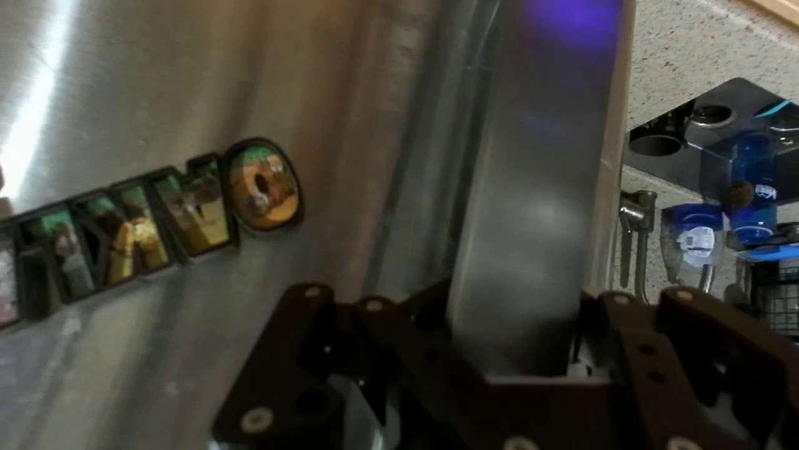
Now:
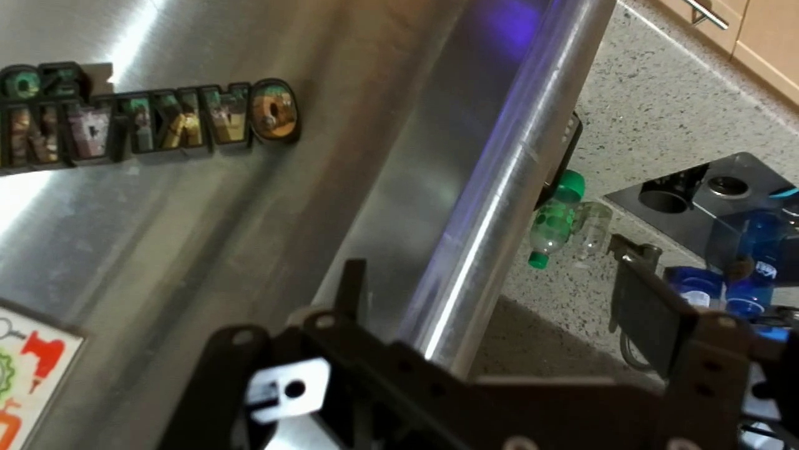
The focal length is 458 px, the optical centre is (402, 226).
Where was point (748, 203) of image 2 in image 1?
[733, 128]
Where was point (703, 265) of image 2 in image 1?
[699, 199]
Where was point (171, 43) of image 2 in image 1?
[86, 116]
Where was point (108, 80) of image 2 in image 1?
[1, 194]
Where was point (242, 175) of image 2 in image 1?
[239, 291]
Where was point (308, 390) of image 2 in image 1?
moved
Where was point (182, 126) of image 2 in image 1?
[132, 241]
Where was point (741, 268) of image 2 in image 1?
[741, 195]
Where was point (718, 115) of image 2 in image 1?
[705, 45]
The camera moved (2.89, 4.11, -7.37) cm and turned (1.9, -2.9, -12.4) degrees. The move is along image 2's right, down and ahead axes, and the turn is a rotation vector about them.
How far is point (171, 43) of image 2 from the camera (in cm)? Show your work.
In image 1: (86, 116)
Lens distortion: small
Without the rotation = (86, 116) rotated by (-1.9, 2.9, 12.4) degrees = (149, 75)
Shift in y = 75 - 43 = 32 px
Pixels from centre = 75 - 226 = -151 px
Depth = (focal length * move down - pixels from centre * move ahead) / shift = (458 * 4.11 - (-151) * (-7.37)) / 32 = (1882.38 - 1112.87) / 32 = 769.51 / 32 = 24.0 cm
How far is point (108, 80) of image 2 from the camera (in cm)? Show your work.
In image 1: (1, 194)
Lens distortion: small
Without the rotation = (1, 194) rotated by (-1.9, 2.9, 12.4) degrees = (55, 131)
Shift in x = 55 - 108 = -53 px
Pixels from centre = 55 - 402 = -347 px
Depth = (focal length * move right - pixels from centre * move ahead) / shift = (458 * 2.89 - (-347) * (-7.37)) / (-53) = (1323.62 - 2557.39) / (-53) = -1233.77 / (-53) = 23.3 cm
